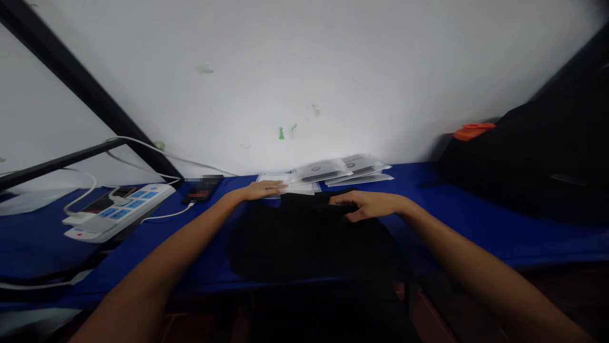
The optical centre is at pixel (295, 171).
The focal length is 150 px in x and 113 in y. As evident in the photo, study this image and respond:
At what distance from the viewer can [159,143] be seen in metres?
0.46

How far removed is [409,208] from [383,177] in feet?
0.78

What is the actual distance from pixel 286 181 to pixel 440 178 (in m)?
0.47

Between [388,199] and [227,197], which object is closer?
[388,199]

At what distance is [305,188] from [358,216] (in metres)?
0.22

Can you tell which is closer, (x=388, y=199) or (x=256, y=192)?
(x=388, y=199)

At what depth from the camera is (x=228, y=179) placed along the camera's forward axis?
0.58 meters

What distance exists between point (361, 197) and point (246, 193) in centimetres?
25.4

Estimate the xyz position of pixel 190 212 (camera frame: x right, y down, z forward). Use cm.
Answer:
(-29.3, 15.4, 42.6)

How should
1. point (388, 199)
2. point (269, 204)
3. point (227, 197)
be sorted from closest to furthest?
point (388, 199) → point (227, 197) → point (269, 204)

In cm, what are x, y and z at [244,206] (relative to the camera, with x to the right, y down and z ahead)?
(-12.6, 11.5, 37.7)

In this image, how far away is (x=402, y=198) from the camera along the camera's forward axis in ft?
0.86

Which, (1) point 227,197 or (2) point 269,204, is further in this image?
(2) point 269,204

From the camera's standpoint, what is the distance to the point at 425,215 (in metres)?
0.25

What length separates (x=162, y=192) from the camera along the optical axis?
48.1 cm

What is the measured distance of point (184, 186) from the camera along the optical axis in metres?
0.52

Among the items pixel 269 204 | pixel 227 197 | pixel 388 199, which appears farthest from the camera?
pixel 269 204

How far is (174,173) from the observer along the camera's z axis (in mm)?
520

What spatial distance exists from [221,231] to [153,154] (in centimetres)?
41.3

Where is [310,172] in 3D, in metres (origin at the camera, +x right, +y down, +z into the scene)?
(0.046, 0.005, 0.481)

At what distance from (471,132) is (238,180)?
758mm

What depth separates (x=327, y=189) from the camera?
0.47m

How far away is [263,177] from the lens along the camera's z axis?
538mm
